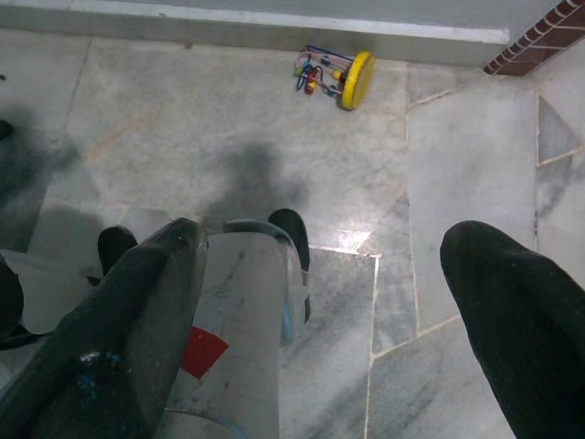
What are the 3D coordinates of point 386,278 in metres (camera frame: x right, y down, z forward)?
(0.156, 0.103, 0.622)

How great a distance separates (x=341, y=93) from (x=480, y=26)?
0.215m

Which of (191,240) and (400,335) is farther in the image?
(400,335)

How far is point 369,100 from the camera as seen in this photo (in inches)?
24.40

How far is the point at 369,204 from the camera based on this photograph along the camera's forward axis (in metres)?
0.623

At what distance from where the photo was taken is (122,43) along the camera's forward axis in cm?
64.6

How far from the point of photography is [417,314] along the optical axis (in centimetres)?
62.0

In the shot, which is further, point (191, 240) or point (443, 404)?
point (443, 404)

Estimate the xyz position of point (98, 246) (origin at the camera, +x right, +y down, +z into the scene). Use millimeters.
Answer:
(-334, 51, 634)

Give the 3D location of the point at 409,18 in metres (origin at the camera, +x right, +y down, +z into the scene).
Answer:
(0.161, -0.275, 0.514)

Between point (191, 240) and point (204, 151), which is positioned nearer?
point (191, 240)

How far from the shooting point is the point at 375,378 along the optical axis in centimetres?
62.4

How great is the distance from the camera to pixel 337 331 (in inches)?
24.66

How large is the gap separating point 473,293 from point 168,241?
6.9 centimetres

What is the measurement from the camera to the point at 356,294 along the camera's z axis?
625 millimetres

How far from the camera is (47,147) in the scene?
65.7 centimetres

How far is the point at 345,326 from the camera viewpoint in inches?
24.63

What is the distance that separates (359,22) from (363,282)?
1.314 feet

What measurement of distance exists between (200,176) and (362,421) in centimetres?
49.8

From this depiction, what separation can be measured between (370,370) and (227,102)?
0.515 metres

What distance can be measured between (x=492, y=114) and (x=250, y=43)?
415 millimetres
